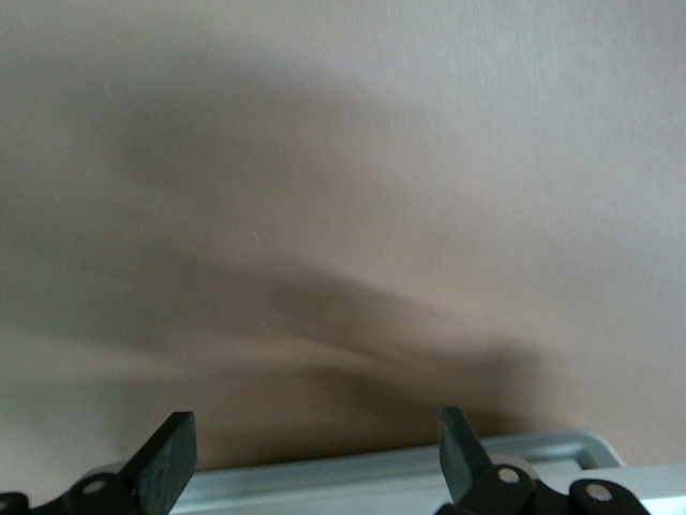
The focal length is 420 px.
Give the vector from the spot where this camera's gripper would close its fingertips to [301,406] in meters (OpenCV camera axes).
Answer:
(-0.014, 0.016, 0.061)

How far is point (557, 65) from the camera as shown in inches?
5.93

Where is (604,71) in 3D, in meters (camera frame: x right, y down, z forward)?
(0.095, -0.070, 0.151)

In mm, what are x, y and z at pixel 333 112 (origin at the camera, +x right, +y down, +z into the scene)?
(-5, -57, 159)

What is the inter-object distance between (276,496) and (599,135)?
0.234 meters

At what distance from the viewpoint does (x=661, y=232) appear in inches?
7.04

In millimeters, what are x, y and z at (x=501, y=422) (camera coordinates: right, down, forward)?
(86, 89, 230)

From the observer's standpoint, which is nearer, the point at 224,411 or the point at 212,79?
the point at 212,79

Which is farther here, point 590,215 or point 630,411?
point 630,411

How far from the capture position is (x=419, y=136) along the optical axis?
0.162 meters

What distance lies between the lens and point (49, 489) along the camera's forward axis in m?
0.255

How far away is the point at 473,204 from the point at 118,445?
0.236 metres

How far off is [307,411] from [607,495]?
15.9cm

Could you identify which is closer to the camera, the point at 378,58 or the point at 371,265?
the point at 378,58

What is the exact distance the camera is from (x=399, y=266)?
187 mm

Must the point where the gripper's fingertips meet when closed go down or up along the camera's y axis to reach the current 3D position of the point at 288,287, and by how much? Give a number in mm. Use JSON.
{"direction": "up", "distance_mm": 51}

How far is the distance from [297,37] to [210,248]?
93 mm

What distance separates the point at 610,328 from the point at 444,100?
13.9 centimetres

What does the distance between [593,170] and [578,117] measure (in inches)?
0.91

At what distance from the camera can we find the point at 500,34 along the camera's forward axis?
0.481 ft

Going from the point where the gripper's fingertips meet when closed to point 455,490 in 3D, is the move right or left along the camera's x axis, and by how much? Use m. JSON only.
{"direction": "right", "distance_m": 0.044}

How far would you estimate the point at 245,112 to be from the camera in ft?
0.521

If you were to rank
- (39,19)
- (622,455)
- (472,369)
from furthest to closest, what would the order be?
1. (622,455)
2. (472,369)
3. (39,19)

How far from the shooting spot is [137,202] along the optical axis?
6.88 inches

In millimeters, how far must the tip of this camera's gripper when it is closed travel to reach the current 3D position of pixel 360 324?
52

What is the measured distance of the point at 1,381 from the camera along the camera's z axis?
217mm

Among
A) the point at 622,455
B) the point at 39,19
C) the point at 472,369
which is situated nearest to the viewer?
the point at 39,19
